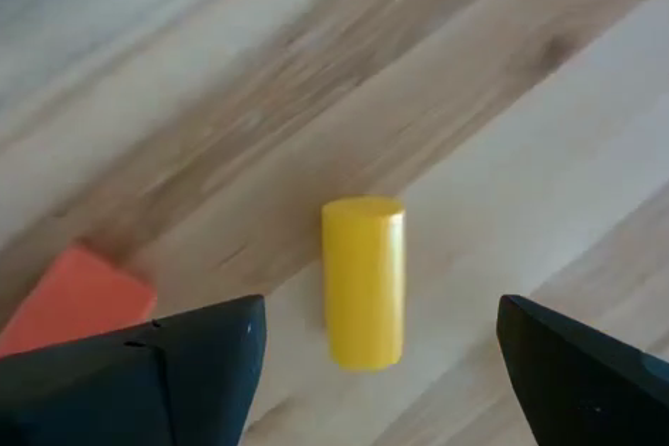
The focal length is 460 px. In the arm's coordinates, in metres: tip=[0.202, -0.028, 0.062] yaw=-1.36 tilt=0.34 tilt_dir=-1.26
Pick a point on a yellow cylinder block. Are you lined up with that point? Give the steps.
Yellow cylinder block: pixel (362, 279)
Going straight down, the gripper lands at: (303, 230)
Offset right in the picture ≈ 0.014 m
Offset up in the picture ≈ -0.012 m
Picture right, in the arm's axes = (cos(yaw), sin(yaw)) = (cos(-1.36), sin(-1.36)) = (0.209, -0.978)
Picture up, in the arm's axes = (-sin(yaw), cos(yaw)) = (0.978, 0.209)
Move = offset right × picture right + offset up × picture up = 0.014 × (0.209, -0.978) + (-0.012) × (0.978, 0.209) = (-0.009, -0.016) m
Goal = tip + move = (0.202, -0.028) + (-0.009, -0.016) = (0.193, -0.044) m
Length of the move = √((-0.009)² + (-0.016)²) = 0.018 m
Lined up (within 0.02 m)? 0.018 < 0.02, so yes
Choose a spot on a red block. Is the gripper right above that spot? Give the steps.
Red block: pixel (71, 298)
Going straight down, the gripper lands at: (303, 230)
Offset right in the picture ≈ -0.077 m
Offset up in the picture ≈ -0.005 m
Picture right, in the arm's axes = (cos(yaw), sin(yaw)) = (cos(-1.36), sin(-1.36)) = (0.209, -0.978)
Picture up, in the arm's axes = (-sin(yaw), cos(yaw)) = (0.978, 0.209)
Move = offset right × picture right + offset up × picture up = -0.077 × (0.209, -0.978) + (-0.005) × (0.978, 0.209) = (-0.021, 0.074) m
Goal = tip + move = (0.202, -0.028) + (-0.021, 0.074) = (0.181, 0.046) m
Length of the move = √((-0.021)² + 0.074²) = 0.077 m
Lined up (within 0.02 m)? 0.077 ≥ 0.02, so no
